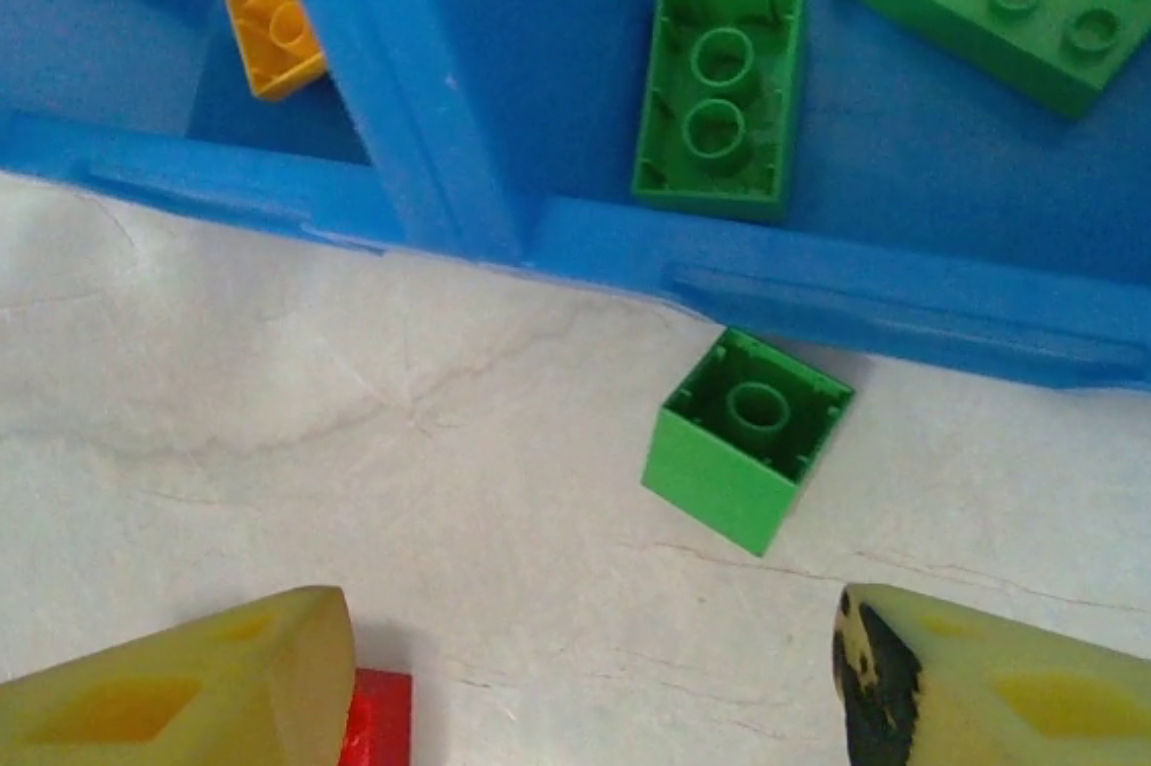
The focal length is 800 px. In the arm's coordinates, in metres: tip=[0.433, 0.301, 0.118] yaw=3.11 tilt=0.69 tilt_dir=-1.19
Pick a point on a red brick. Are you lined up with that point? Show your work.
Red brick: at (369, 740)
Going straight down, the gripper lands at: (722, 541)
Gap right in the picture ≈ -0.085 m
Gap up in the picture ≈ -0.049 m
Picture right, in the arm's axes = (cos(yaw), sin(yaw)) = (cos(3.11), sin(3.11)) = (-1.000, 0.032)
Picture up, in the arm's axes = (-sin(yaw), cos(yaw)) = (-0.032, -1.000)
Move = gap right × picture right + gap up × picture up = -0.085 × (-1.000, 0.032) + (-0.049) × (-0.032, -1.000) = (0.087, 0.046) m
New position = tip + move = (0.433, 0.301) + (0.087, 0.046) = (0.520, 0.347) m
Length of the move = √(0.087² + 0.046²) = 0.098 m
Lined up (within 0.02 m)? 0.098 ≥ 0.02, so no
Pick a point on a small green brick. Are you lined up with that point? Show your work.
Small green brick: at (746, 436)
Going straight down, the gripper lands at: (722, 541)
Gap right in the picture ≈ 0.009 m
Gap up in the picture ≈ 0.023 m
Picture right, in the arm's axes = (cos(yaw), sin(yaw)) = (cos(3.11), sin(3.11)) = (-1.000, 0.032)
Picture up, in the arm's axes = (-sin(yaw), cos(yaw)) = (-0.032, -1.000)
Move = gap right × picture right + gap up × picture up = 0.009 × (-1.000, 0.032) + 0.023 × (-0.032, -1.000) = (-0.010, -0.023) m
New position = tip + move = (0.433, 0.301) + (-0.010, -0.023) = (0.423, 0.278) m
Length of the move = √((-0.010)² + (-0.023)²) = 0.025 m
Lined up (within 0.02 m)? 0.025 ≥ 0.02, so no
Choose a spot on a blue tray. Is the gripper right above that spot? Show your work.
Blue tray: at (912, 315)
Going straight down, the gripper lands at: (722, 541)
Gap right in the picture ≈ 0.041 m
Gap up in the picture ≈ 0.041 m
Picture right, in the arm's axes = (cos(yaw), sin(yaw)) = (cos(3.11), sin(3.11)) = (-1.000, 0.032)
Picture up, in the arm's axes = (-sin(yaw), cos(yaw)) = (-0.032, -1.000)
Move = gap right × picture right + gap up × picture up = 0.041 × (-1.000, 0.032) + 0.041 × (-0.032, -1.000) = (-0.042, -0.040) m
New position = tip + move = (0.433, 0.301) + (-0.042, -0.040) = (0.391, 0.261) m
Length of the move = √((-0.042)² + (-0.040)²) = 0.058 m
Lined up (within 0.02 m)? 0.058 ≥ 0.02, so no
